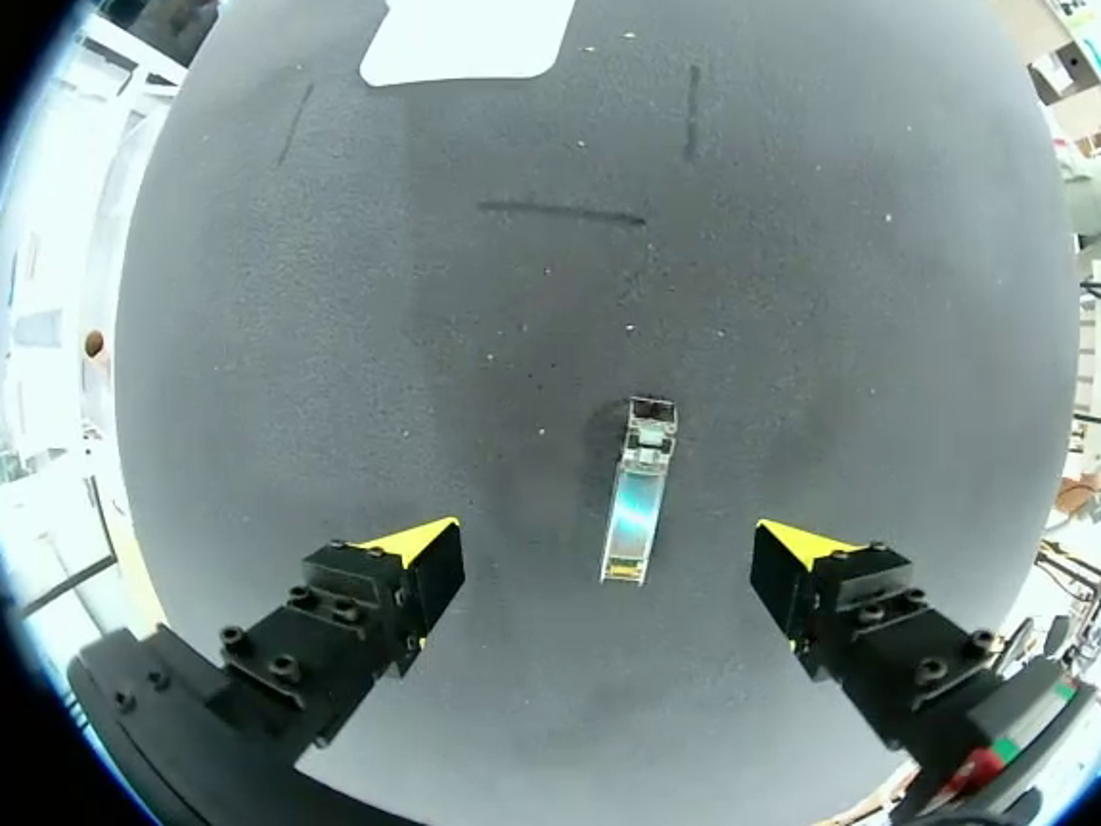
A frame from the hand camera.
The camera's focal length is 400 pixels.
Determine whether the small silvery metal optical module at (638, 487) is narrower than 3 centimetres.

yes

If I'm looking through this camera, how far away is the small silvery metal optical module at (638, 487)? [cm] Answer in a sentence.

From the viewpoint of this photo, the small silvery metal optical module at (638, 487) is 11.5 centimetres away.

